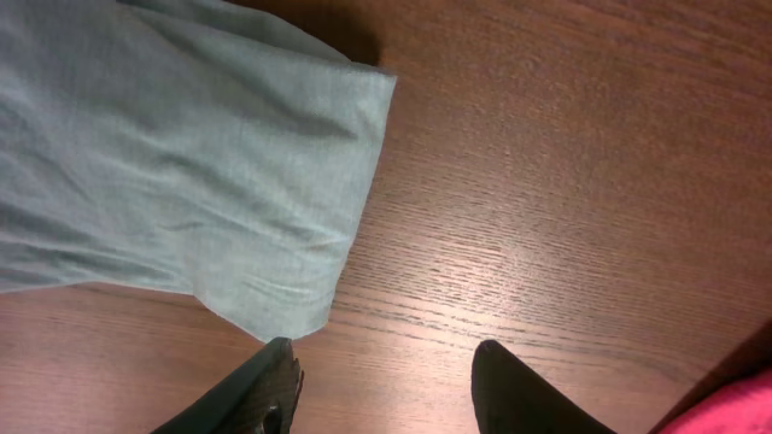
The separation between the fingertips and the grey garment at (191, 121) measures 11.7 cm.
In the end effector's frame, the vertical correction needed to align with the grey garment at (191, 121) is 4.2 cm up.
